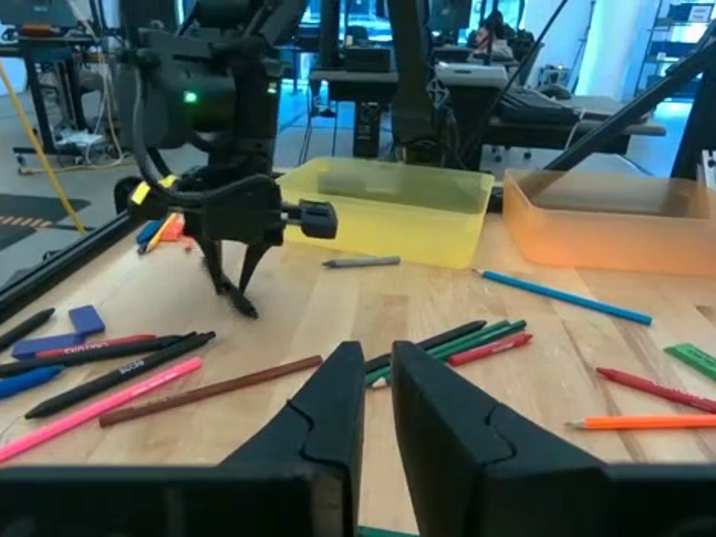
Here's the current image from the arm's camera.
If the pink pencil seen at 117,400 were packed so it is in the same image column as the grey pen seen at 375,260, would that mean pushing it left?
no

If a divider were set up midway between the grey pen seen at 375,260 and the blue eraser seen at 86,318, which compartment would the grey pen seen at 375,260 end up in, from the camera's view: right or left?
right

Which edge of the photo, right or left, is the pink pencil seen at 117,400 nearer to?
left

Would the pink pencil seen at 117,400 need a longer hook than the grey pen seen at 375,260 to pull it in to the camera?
no

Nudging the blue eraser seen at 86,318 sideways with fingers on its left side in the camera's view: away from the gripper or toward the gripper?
toward the gripper

